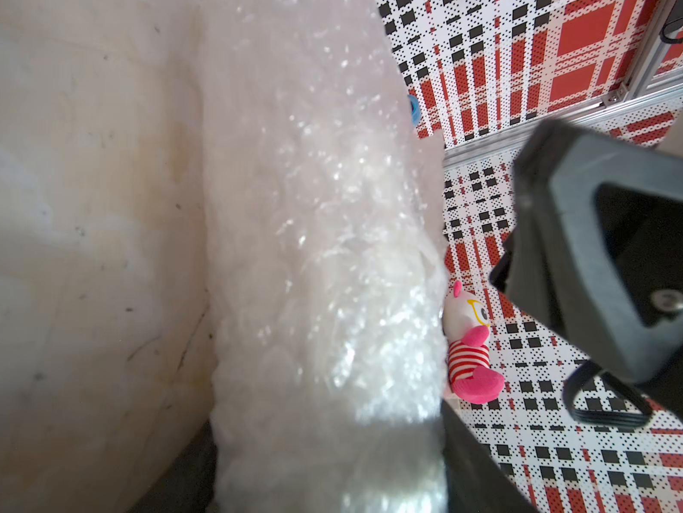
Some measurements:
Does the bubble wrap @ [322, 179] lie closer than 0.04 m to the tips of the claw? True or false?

False

